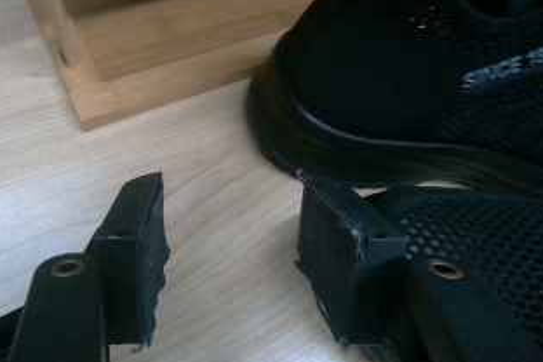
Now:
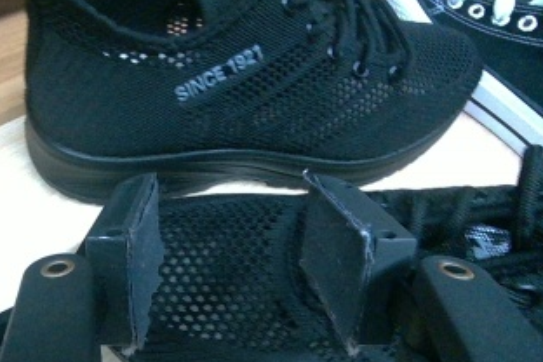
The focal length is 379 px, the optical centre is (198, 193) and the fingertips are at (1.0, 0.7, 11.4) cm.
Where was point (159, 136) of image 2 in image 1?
[418, 121]
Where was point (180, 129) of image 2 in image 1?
[445, 118]
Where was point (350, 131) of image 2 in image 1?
out of view
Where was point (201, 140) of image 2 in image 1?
[459, 132]
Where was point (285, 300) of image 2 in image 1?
out of view
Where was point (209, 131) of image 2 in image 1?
[473, 124]
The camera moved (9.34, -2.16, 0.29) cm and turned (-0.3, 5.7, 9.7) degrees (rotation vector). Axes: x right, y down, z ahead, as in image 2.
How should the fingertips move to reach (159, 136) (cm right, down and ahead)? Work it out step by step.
In image 1: (418, 121)
Lens distortion: small
With the camera's turn undone = (418, 121) rotated by (0.3, -5.7, -9.7) degrees = (356, 91)
Parallax in x = 356 - 159 = 197 px
Pixels from centre = 356 - 198 = 158 px
Depth = (focal length * move right - pixels from centre * move ahead) / parallax = (379 * 9.34 - 158 * 0.29) / 197 = (3539.86 - 45.82) / 197 = 3494.04 / 197 = 17.7 cm
Right of the camera = (x - centre x) * depth / focal length = (159 - 198) * 17.7 / 379 = -1.8 cm
Down from the camera = (y - centre y) * depth / focal length = (136 - 193) * 17.7 / 379 = -2.7 cm
Offset = (right, down, depth) - fingertips = (-1.8, -2.7, 17.7) - (1.0, 0.7, 11.4) = (-2.8, -3.4, 6.3) cm
Would the fingertips close on that exact spot? no
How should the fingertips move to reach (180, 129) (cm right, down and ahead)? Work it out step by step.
In image 1: (445, 118)
Lens distortion: small
With the camera's turn undone = (445, 118) rotated by (0.3, -5.7, -9.7) degrees = (380, 85)
Parallax in x = 380 - 180 = 200 px
Pixels from centre = 380 - 198 = 182 px
Depth = (focal length * move right - pixels from centre * move ahead) / parallax = (379 * 9.34 - 182 * 0.29) / 200 = (3539.86 - 52.78) / 200 = 3487.08 / 200 = 17.4 cm
Right of the camera = (x - centre x) * depth / focal length = (180 - 198) * 17.4 / 379 = -0.8 cm
Down from the camera = (y - centre y) * depth / focal length = (129 - 193) * 17.4 / 379 = -2.9 cm
Offset = (right, down, depth) - fingertips = (-0.8, -2.9, 17.4) - (1.0, 0.7, 11.4) = (-1.8, -3.6, 6.0) cm
Would the fingertips close on that exact spot? no
